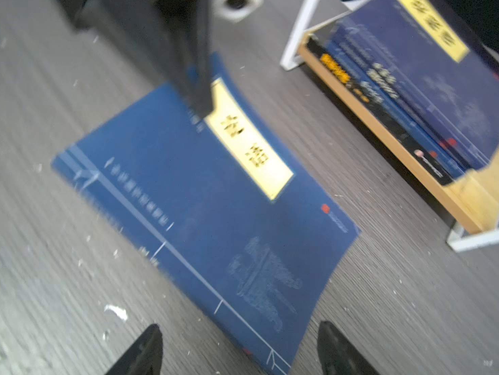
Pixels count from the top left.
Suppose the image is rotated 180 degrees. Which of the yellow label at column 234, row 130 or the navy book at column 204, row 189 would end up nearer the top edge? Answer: The navy book
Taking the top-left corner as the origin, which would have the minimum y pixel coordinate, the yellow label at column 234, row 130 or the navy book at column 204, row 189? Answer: The yellow label
